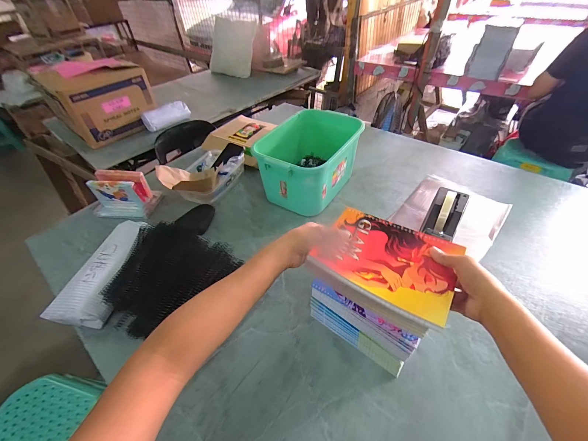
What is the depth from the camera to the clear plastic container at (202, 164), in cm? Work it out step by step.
Opposite edges: (190, 201), (242, 153)
True size parallel to the image plane ≈ 24.8 cm
Size in the image = √((242 - 190)² + (201 - 153)²) = 71 px
Focal length ≈ 260 px
Distance = focal length × true size / size in the image = 260 × 24.8 / 71 = 90.8 cm
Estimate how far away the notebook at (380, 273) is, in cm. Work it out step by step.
Opposite edges: (310, 254), (451, 303)
True size parallel to the image plane ≈ 23.0 cm
Size in the image = √((451 - 310)² + (303 - 254)²) = 149 px
Distance = focal length × true size / size in the image = 260 × 23.0 / 149 = 40.1 cm
